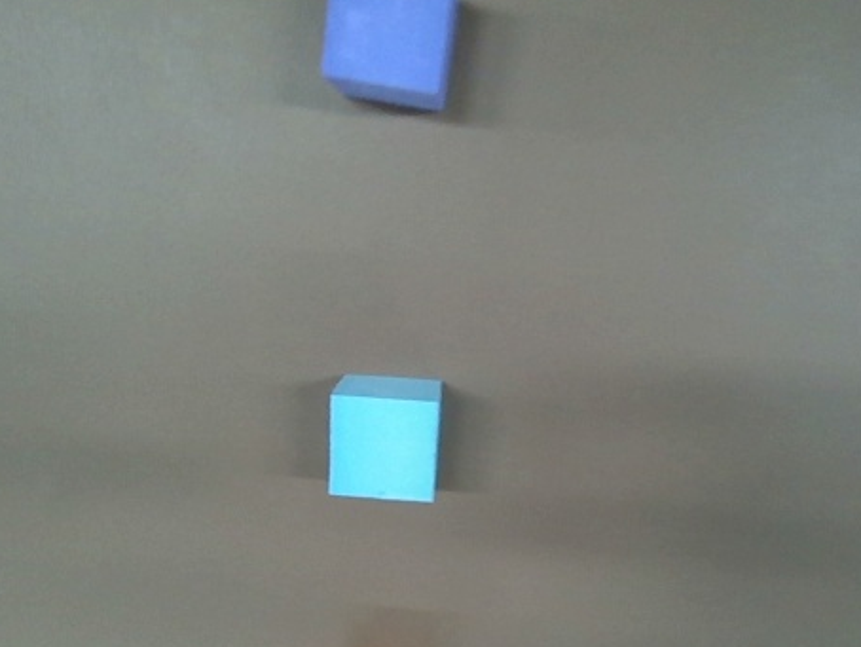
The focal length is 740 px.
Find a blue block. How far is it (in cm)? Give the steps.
Pixel: (389, 36)
Opposite edges: (325, 30), (451, 41)
Span in pixels = √((451 - 325)² + (41 - 30)²) = 126 px
Actual span ≈ 6.3 cm
Depth = focal length · actual span / span in pixels = 740 · 6.3 / 126 = 37.0 cm
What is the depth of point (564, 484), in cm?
48.5
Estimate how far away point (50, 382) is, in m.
0.47
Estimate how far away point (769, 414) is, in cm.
46.9
